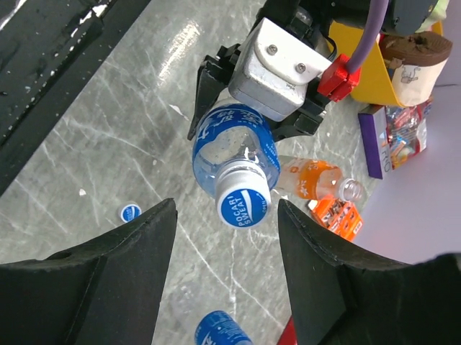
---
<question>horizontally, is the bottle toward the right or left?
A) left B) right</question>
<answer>B) right</answer>
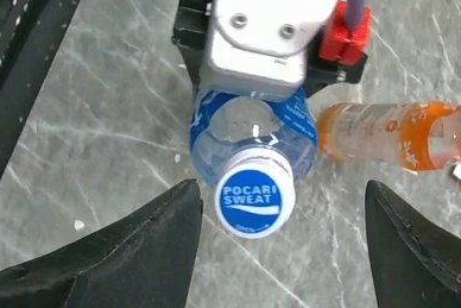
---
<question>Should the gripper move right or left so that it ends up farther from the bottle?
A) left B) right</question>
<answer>A) left</answer>
